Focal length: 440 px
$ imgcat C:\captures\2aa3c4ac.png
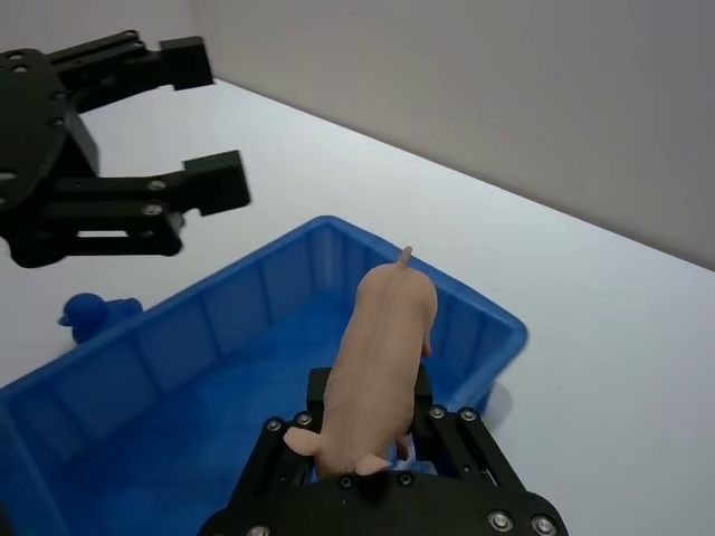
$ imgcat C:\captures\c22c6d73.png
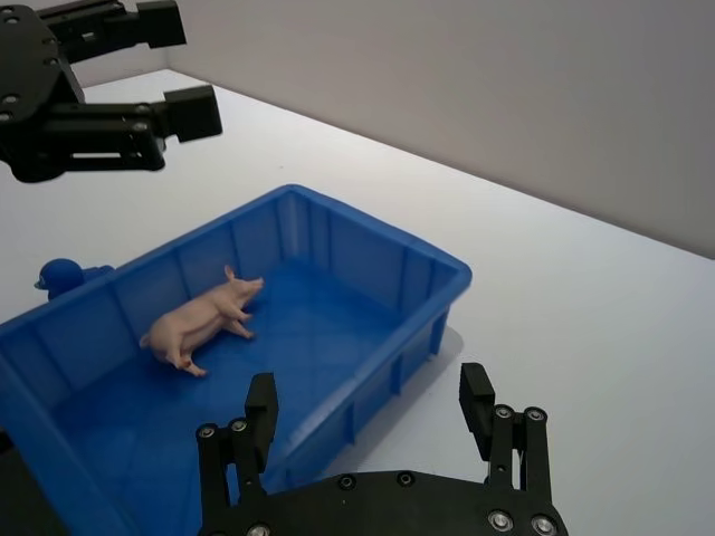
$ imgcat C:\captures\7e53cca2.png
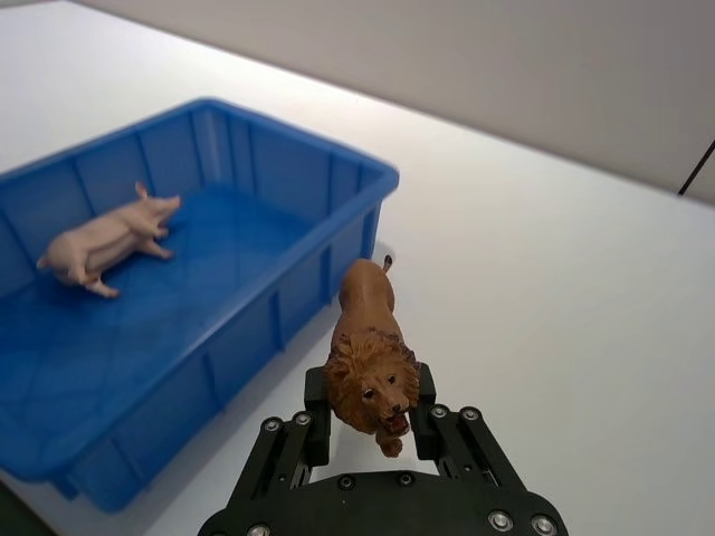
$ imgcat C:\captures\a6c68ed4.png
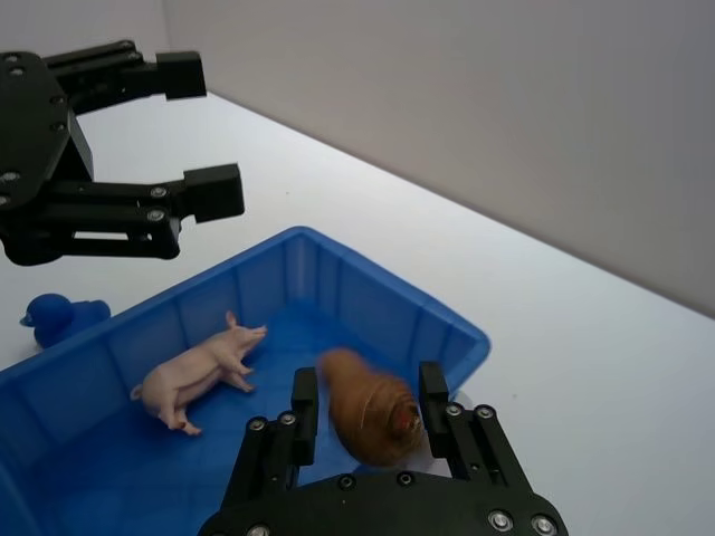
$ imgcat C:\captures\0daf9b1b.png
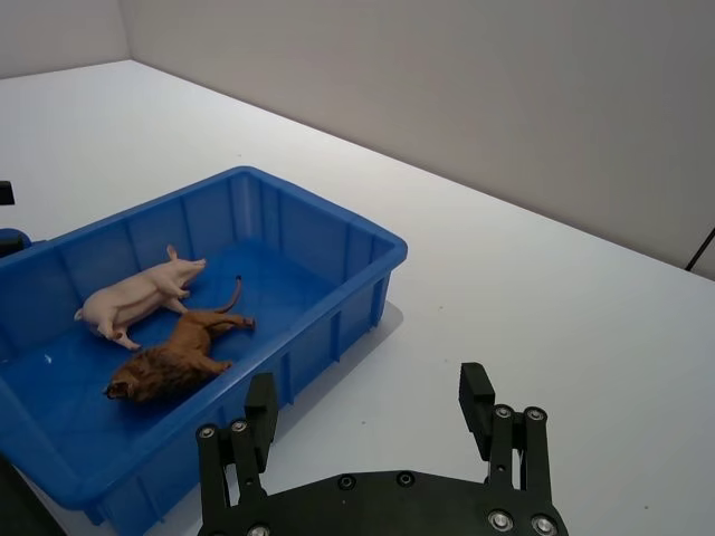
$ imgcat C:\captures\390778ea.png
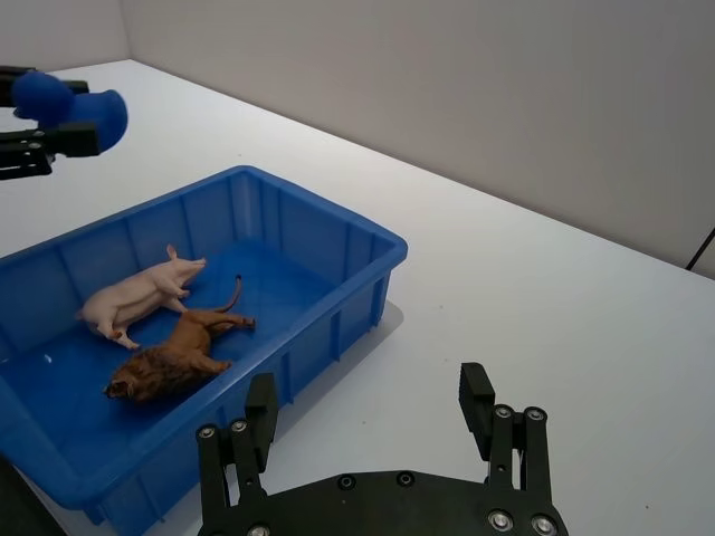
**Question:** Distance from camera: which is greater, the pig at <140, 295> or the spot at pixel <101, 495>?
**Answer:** The pig at <140, 295>.

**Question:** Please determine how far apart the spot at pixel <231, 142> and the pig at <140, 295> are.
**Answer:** 0.333 m.

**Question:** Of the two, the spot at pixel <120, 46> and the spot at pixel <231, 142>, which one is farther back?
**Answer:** The spot at pixel <120, 46>.

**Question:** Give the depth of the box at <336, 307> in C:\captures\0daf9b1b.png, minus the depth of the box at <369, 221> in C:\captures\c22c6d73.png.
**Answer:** -0.070 m.

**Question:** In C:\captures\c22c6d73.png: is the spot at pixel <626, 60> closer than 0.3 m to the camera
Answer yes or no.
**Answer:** No.

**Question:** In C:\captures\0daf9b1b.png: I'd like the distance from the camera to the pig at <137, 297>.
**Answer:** 0.309 m.

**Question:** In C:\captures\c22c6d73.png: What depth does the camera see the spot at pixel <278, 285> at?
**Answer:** 0.374 m.

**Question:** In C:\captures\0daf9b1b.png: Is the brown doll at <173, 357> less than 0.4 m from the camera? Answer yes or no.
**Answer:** Yes.

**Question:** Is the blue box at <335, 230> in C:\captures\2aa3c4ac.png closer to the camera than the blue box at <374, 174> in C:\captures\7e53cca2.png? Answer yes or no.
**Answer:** No.

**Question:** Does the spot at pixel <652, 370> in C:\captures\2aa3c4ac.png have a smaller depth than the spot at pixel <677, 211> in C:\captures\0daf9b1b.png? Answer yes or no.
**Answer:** Yes.

